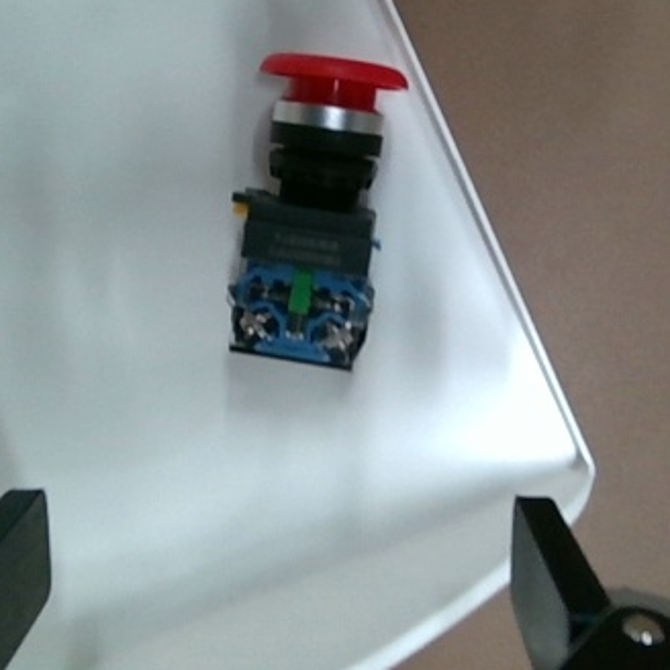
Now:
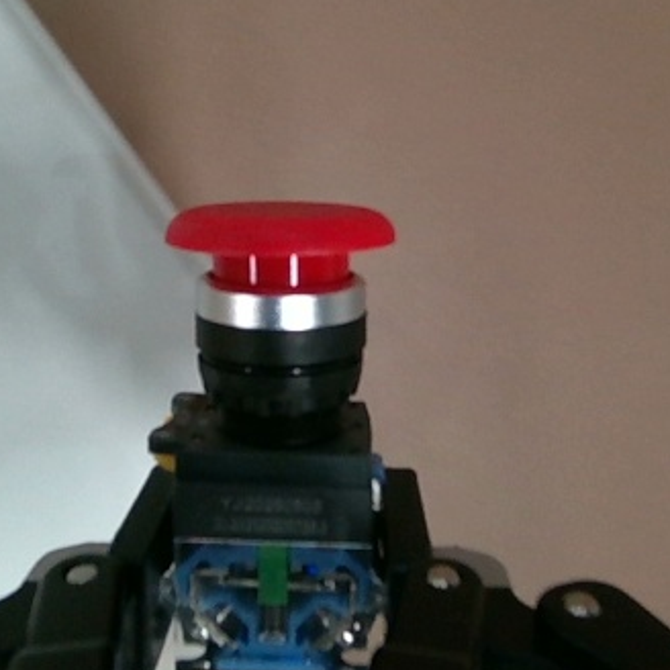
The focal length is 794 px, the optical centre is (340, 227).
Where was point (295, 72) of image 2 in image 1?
[568, 68]
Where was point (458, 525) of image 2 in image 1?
[640, 571]
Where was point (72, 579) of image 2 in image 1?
on the gripper
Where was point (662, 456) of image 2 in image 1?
out of view
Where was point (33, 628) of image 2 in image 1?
on the gripper
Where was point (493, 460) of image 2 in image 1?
out of view
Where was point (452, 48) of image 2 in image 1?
out of view
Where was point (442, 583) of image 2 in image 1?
on the gripper
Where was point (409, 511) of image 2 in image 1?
on the gripper
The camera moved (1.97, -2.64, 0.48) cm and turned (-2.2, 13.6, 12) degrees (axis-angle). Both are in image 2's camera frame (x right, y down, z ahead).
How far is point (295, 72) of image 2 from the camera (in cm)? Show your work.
In image 1: (568, 68)
Lens distortion: small
With the camera's turn undone = (568, 68) rotated by (2.2, -13.6, -12) degrees = (336, 18)
Parallax in y = 18 - 72 = -54 px
Pixels from centre = 18 - 227 = -209 px
Depth = (focal length * move down - pixels from centre * move ahead) / parallax = (794 * (-2.64) - (-209) * 0.48) / (-54) = (-2096.16 - (-100.32)) / (-54) = -1995.84 / (-54) = 37.0 cm
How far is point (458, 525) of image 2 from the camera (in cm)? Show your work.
In image 1: (640, 571)
Lens distortion: small
With the camera's turn undone = (640, 571) rotated by (2.2, -13.6, -12) degrees = (493, 469)
Parallax in y = 469 - 525 = -56 px
Pixels from centre = 469 - 227 = 242 px
Depth = (focal length * move down - pixels from centre * move ahead) / parallax = (794 * (-2.64) - 242 * 0.48) / (-56) = (-2096.16 - 116.16) / (-56) = -2212.32 / (-56) = 39.5 cm
